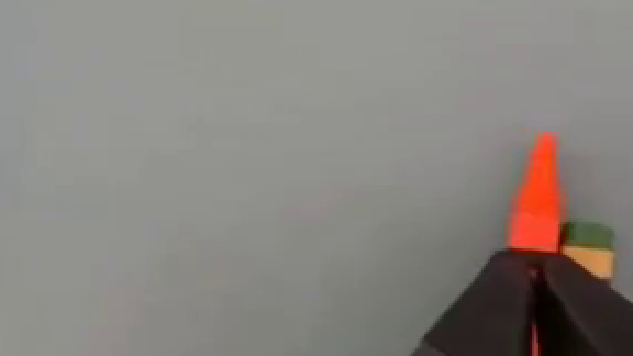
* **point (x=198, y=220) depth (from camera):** 13.6 centimetres
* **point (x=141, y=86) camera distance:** 14.1 centimetres
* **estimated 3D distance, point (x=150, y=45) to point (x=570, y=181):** 8.2 centimetres
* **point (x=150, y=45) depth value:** 14.2 centimetres
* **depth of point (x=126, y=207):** 13.9 centimetres
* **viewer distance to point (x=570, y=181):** 12.2 centimetres
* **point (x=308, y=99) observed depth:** 13.4 centimetres
